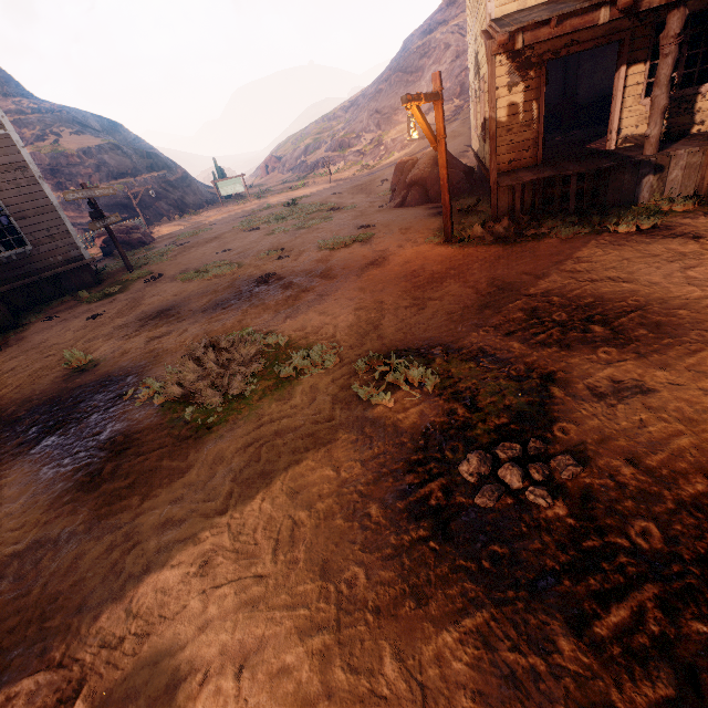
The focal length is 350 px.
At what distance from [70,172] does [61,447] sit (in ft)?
114

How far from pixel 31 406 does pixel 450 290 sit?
7.35 meters

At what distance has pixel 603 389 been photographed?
3510 millimetres

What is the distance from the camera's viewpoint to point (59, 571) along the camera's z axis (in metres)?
3.03

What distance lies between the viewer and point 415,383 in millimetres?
4223

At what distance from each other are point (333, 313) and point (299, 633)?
16.3ft

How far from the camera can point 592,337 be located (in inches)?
168

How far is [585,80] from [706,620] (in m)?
18.9

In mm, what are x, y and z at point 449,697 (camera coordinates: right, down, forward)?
(512, 1836, 1893)

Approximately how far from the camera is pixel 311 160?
153 ft

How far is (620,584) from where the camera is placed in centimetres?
215

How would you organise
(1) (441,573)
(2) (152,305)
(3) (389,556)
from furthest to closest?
(2) (152,305) > (3) (389,556) > (1) (441,573)

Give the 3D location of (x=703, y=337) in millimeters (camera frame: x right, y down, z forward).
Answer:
(3792, -174, 3846)

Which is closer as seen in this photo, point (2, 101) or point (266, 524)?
point (266, 524)

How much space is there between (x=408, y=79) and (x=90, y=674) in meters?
50.9

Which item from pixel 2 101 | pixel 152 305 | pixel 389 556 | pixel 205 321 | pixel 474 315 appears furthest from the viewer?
pixel 2 101

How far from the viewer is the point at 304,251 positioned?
11.2 metres

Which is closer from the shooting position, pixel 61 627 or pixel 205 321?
pixel 61 627

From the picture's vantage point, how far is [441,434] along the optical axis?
11.4 ft

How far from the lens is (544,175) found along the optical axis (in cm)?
802

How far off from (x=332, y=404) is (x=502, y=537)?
7.53 ft

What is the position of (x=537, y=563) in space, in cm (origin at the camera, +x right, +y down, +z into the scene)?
(121, 139, 234)
